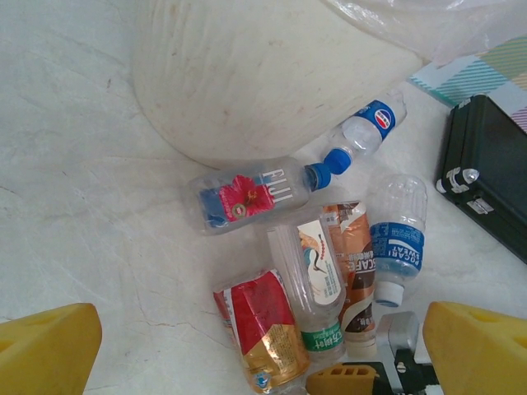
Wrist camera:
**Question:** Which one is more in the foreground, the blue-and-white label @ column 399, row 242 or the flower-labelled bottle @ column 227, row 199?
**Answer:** flower-labelled bottle

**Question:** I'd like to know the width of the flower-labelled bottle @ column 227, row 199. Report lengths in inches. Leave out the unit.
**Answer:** 2.0

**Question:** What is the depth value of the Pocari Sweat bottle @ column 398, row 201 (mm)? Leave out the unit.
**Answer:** 391

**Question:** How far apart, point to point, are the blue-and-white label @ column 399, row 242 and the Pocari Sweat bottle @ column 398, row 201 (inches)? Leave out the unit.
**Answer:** 2.2

